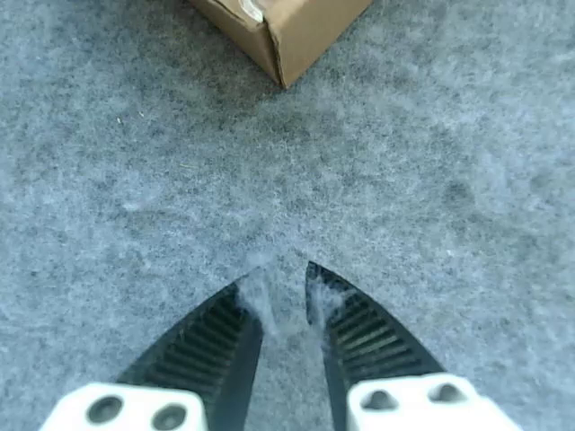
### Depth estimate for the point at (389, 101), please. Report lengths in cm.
13.7 cm

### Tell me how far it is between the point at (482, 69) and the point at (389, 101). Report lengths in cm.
3.2 cm

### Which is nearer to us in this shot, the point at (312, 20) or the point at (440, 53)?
the point at (312, 20)

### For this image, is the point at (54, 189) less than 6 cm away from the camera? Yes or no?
no

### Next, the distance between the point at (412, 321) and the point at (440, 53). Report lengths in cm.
8.9 cm

